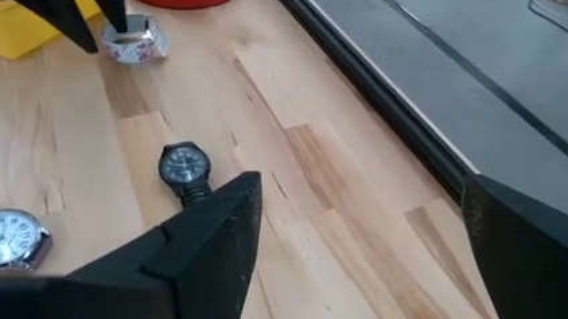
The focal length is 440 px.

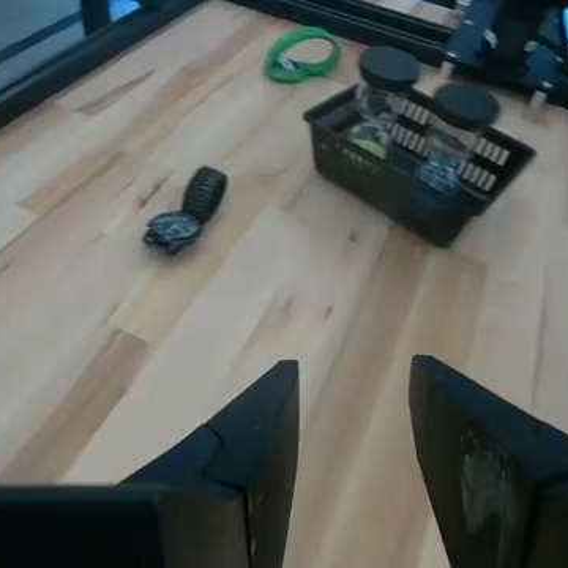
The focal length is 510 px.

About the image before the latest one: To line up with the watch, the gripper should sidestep left.
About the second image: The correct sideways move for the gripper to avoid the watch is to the right.
